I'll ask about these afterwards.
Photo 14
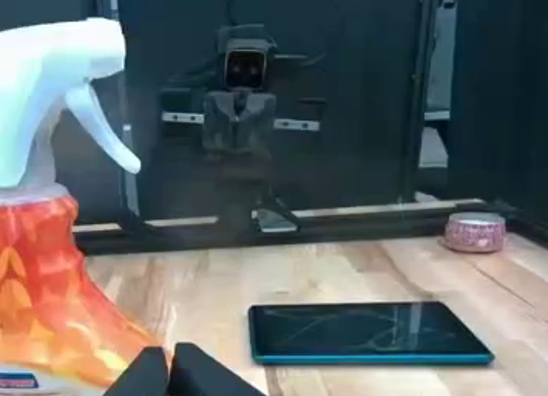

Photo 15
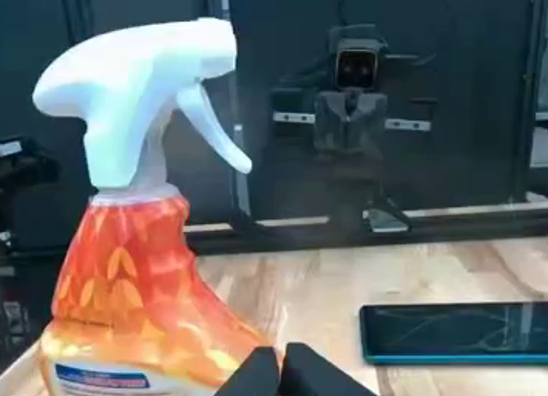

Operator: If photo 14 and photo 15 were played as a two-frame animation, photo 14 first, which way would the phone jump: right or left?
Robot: right
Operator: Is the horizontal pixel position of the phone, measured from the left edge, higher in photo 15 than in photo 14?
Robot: yes
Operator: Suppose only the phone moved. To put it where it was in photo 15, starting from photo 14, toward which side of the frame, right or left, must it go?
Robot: right
